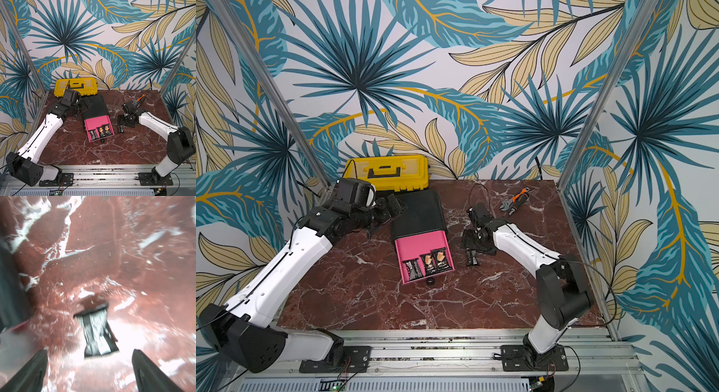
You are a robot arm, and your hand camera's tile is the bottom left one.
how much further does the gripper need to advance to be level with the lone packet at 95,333 0.046 m
